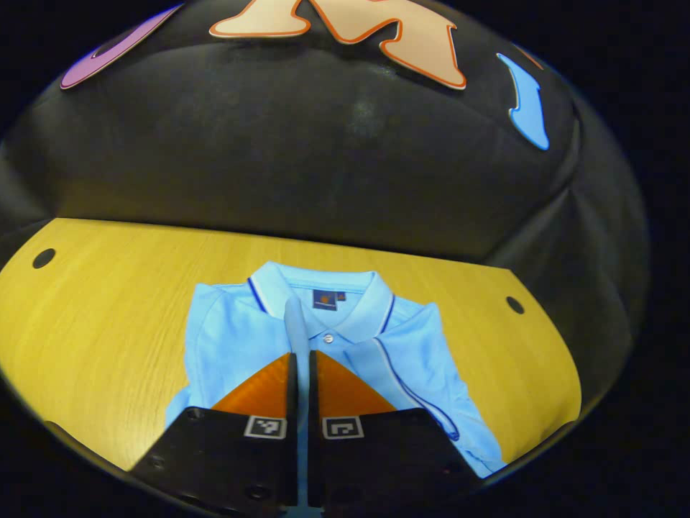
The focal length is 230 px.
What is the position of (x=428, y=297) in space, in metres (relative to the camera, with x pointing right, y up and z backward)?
(0.109, -0.055, -0.278)

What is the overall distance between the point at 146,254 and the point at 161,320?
0.390 feet

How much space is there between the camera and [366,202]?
0.289m

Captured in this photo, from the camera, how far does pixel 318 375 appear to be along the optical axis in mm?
110

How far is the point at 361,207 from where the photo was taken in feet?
0.961

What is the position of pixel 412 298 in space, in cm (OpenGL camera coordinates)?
(8.4, -5.4, -26.7)

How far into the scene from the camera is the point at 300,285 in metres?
0.236

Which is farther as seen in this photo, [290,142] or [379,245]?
[379,245]

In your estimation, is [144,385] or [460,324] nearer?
[144,385]

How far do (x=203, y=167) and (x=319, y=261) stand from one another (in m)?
0.195

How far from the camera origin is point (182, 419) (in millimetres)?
46

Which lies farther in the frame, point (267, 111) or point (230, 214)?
point (230, 214)

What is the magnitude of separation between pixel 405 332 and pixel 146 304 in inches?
9.83

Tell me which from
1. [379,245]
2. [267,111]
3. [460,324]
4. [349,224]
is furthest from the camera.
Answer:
[379,245]

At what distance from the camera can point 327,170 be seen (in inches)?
9.77

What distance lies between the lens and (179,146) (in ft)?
0.594

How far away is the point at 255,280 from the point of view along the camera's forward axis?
0.214 meters

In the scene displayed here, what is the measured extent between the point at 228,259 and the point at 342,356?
17.2 centimetres

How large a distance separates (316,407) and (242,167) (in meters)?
0.261

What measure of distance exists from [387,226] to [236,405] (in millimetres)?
299

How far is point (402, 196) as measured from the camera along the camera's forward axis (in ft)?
0.954

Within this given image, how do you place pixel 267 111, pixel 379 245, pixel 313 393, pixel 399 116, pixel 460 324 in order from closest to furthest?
pixel 313 393 < pixel 267 111 < pixel 399 116 < pixel 460 324 < pixel 379 245

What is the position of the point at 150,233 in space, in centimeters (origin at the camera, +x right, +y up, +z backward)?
(-26.4, 4.3, -23.0)
